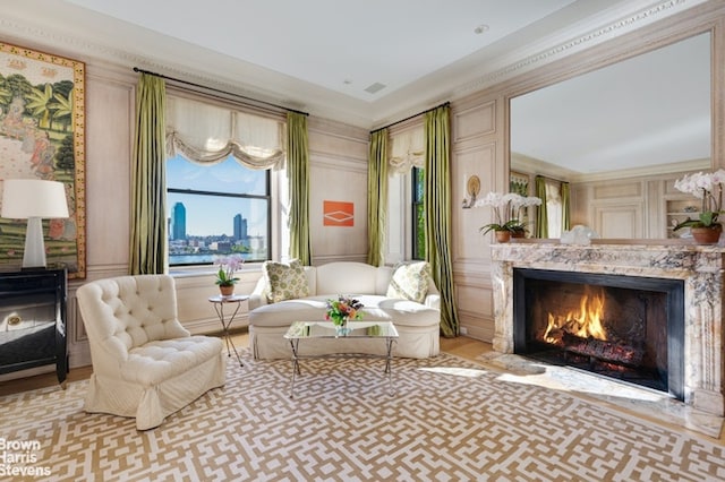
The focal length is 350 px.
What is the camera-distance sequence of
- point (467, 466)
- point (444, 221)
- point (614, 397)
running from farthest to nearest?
point (444, 221), point (614, 397), point (467, 466)

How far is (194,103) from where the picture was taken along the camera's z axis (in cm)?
409

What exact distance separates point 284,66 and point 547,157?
3.05 metres

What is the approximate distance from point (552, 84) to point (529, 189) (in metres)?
1.06

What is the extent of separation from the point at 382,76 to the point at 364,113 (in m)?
1.30

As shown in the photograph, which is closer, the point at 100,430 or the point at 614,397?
the point at 100,430

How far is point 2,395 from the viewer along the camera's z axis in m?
2.84

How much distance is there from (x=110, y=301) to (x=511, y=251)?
3.70 metres

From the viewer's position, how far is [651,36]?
2852 mm

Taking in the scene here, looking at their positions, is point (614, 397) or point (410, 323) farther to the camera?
point (410, 323)

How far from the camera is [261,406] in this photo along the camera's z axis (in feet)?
8.59

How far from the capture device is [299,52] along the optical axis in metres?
3.65

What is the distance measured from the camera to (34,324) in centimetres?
287

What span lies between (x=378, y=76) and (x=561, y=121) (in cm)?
208

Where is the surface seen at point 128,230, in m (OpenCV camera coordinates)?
(-2.48, -0.11, 3.67)

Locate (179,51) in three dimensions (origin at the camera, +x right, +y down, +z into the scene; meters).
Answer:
(-1.94, -2.01, 3.68)

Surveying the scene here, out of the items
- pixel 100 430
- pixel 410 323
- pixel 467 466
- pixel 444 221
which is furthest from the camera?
pixel 444 221

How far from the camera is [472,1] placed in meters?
2.82

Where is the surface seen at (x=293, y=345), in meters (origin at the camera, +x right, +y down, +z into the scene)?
(-0.56, 0.86, 2.84)

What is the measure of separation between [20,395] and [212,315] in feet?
5.84

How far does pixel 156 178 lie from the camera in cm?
377

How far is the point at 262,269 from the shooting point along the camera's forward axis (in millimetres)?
4609

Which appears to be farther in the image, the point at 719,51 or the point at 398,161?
the point at 398,161
